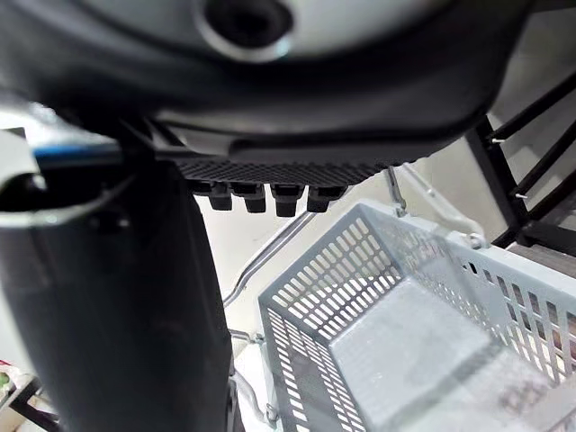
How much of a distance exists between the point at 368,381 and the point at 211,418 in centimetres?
47.1

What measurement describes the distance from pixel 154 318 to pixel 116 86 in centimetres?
4.5

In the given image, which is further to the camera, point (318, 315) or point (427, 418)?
point (318, 315)

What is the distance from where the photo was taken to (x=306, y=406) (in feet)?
1.191

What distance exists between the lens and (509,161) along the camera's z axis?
0.759m

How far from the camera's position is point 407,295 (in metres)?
0.517

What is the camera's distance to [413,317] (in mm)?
482

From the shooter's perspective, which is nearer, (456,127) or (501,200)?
(456,127)

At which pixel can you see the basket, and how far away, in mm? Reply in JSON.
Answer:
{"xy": [406, 333], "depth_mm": 474}

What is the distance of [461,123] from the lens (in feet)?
0.198

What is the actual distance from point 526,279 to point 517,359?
17.4 centimetres

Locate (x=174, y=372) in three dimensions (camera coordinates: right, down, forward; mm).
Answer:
(-28, 36, 64)

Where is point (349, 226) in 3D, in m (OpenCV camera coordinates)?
(0.107, 0.013, 0.504)

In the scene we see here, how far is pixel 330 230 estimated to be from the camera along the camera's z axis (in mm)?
502

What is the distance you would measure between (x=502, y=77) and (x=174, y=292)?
0.276ft

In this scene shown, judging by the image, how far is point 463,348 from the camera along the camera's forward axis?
394mm

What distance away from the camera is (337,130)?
5.7cm

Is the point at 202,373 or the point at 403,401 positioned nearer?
the point at 202,373
